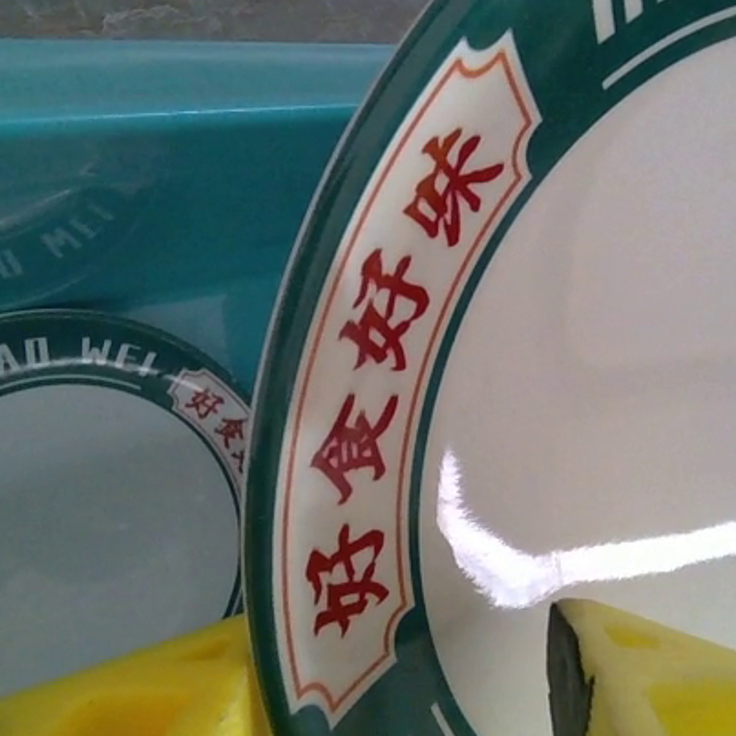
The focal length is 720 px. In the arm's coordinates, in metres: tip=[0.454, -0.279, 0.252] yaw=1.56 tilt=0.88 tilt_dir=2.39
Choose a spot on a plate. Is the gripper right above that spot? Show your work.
Plate: at (42, 461)
Where the gripper would land: (413, 635)
Error right in the picture ≈ -0.007 m
Error up in the picture ≈ 0.030 m
Picture right, in the arm's axes = (cos(yaw), sin(yaw)) = (cos(1.56), sin(1.56)) = (0.011, 1.000)
Picture up, in the arm's axes = (-sin(yaw), cos(yaw)) = (-1.000, 0.011)
Move = error right × picture right + error up × picture up = -0.007 × (0.011, 1.000) + 0.030 × (-1.000, 0.011) = (-0.030, -0.007) m
Goal = tip + move = (0.454, -0.279) + (-0.030, -0.007) = (0.424, -0.286) m
Distance to move = √((-0.030)² + (-0.007)²) = 0.031 m
Lined up (within 0.02 m)? 0.031 ≥ 0.02, so no
